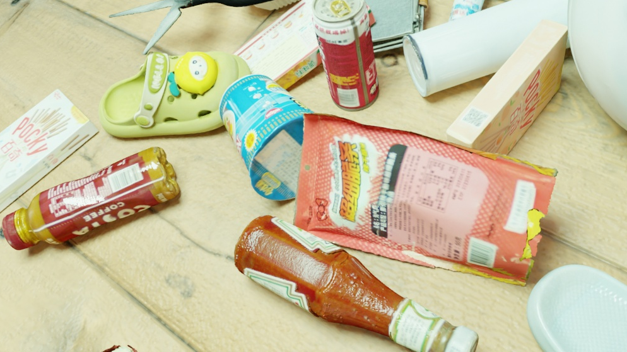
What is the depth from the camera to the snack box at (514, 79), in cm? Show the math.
Opposite edges: (566, 26), (464, 146)
Actual size across the view ≈ 14.3 cm
Size in pixels = √((566 - 464)² + (146 - 26)²) = 157 px
Focal length ≈ 580 px
Depth = focal length · actual size / size in pixels = 580 · 14.3 / 157 = 52.8 cm
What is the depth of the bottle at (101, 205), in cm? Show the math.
Opposite edges: (3, 236), (173, 168)
Actual size across the view ≈ 18.8 cm
Size in pixels = √((173 - 3)² + (236 - 168)²) = 183 px
Depth = focal length · actual size / size in pixels = 580 · 18.8 / 183 = 59.6 cm
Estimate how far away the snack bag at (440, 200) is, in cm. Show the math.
Opposite edges: (300, 170), (541, 230)
Actual size across the view ≈ 21.0 cm
Size in pixels = √((541 - 300)² + (230 - 170)²) = 248 px
Depth = focal length · actual size / size in pixels = 580 · 21.0 / 248 = 49.1 cm
